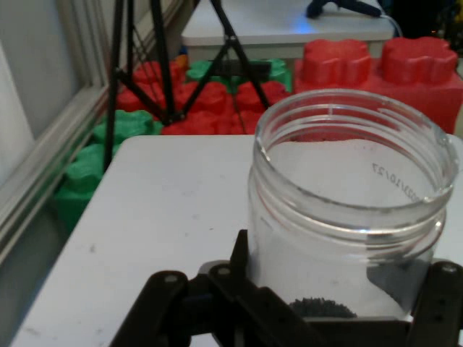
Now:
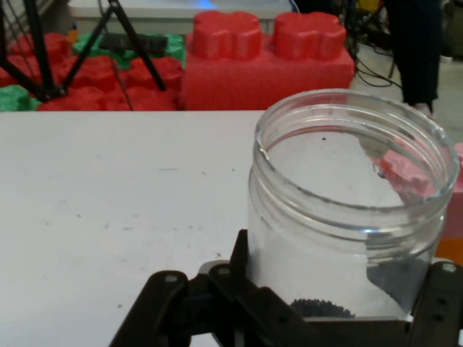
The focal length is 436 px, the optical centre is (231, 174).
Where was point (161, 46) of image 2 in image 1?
[265, 71]
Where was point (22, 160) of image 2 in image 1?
[160, 178]
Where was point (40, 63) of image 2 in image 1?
[164, 90]
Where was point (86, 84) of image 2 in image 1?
[201, 108]
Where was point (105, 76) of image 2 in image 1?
[217, 100]
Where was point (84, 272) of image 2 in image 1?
hidden
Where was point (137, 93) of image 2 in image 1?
[247, 117]
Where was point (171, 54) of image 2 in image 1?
[275, 78]
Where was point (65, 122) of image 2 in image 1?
[191, 144]
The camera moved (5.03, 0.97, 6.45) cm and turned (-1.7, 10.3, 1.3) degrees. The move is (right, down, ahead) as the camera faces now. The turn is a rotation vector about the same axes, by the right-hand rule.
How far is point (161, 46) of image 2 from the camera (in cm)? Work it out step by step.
In image 1: (265, 71)
Lens distortion: small
Without the rotation = (265, 71) rotated by (1.7, -10.3, -1.3) degrees = (184, 57)
Disparity in x = 184 − 161 = 23 px
Pixels from centre = 184 − 231 = -47 px
Depth = (focal length × move right − pixels from centre × move ahead) ÷ disparity = (436 × 5.03 − (-47) × 6.45) ÷ 23 = (2193.08 − (-303.15)) ÷ 23 = 2496.23 ÷ 23 = 108.5 cm
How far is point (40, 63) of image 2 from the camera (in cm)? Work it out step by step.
In image 1: (164, 90)
Lens distortion: small
Without the rotation = (164, 90) rotated by (1.7, -10.3, -1.3) degrees = (78, 75)
Disparity in x = 78 − 40 = 38 px
Pixels from centre = 78 − 231 = -153 px
Depth = (focal length × move right − pixels from centre × move ahead) ÷ disparity = (436 × 5.03 − (-153) × 6.45) ÷ 38 = (2193.08 − (-986.85)) ÷ 38 = 3179.93 ÷ 38 = 83.7 cm
